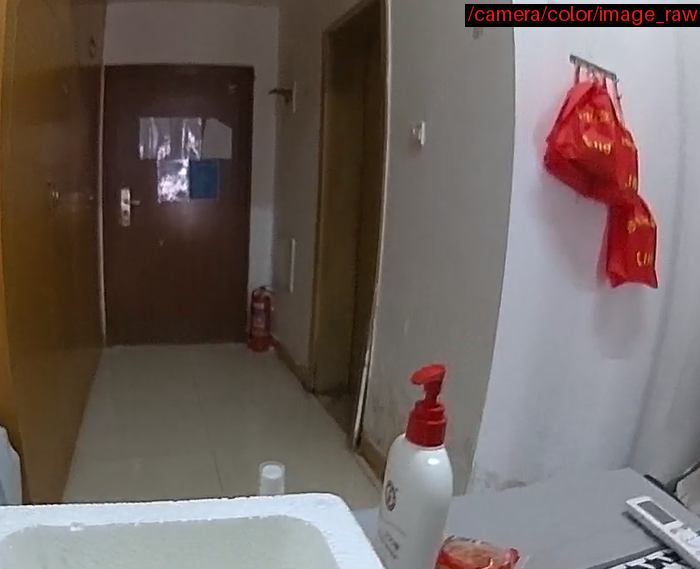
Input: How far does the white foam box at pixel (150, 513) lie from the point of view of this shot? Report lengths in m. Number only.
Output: 0.21
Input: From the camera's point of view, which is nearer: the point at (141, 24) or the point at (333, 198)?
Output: point at (333, 198)
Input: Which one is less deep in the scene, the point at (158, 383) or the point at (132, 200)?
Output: point at (158, 383)
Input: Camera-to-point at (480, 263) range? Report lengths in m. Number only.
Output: 1.54
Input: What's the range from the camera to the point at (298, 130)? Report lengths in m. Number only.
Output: 3.23
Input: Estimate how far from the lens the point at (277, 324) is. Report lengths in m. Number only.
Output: 3.67
